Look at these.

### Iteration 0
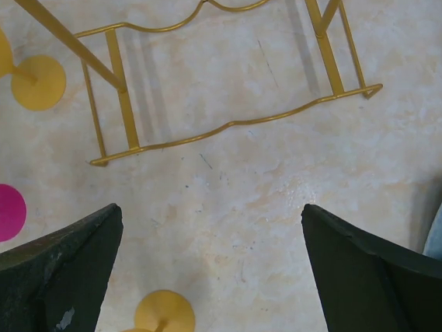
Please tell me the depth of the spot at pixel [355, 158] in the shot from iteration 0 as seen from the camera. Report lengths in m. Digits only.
0.370

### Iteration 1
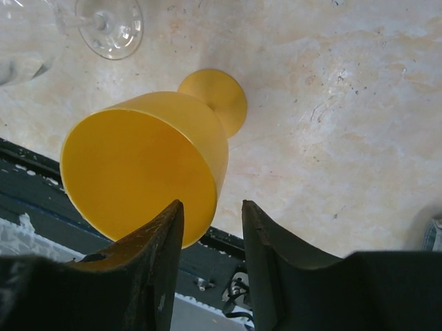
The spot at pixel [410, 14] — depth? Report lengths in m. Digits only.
0.212
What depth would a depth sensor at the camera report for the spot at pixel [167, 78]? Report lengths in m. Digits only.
0.273
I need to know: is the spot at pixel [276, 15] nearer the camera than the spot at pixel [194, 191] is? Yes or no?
No
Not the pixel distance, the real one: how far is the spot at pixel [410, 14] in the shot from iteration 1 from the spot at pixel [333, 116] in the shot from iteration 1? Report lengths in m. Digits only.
0.096

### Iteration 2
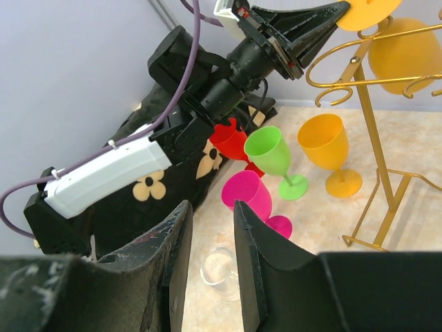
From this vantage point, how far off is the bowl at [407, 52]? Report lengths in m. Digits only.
0.282
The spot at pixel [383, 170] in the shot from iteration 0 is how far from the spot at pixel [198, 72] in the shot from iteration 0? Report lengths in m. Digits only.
0.259
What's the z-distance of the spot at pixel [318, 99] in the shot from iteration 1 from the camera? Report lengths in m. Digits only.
0.255
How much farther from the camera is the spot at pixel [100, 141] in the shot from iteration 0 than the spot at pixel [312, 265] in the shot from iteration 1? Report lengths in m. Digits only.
0.325
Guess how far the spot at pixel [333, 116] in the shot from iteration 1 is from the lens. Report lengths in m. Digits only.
0.260
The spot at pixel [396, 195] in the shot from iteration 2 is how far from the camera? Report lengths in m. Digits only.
0.452
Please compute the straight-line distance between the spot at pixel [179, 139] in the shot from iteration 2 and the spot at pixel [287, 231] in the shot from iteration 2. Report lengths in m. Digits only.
0.337
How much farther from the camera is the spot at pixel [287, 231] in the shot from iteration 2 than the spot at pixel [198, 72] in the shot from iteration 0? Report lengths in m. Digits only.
0.189
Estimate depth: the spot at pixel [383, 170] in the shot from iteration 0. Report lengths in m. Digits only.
0.368
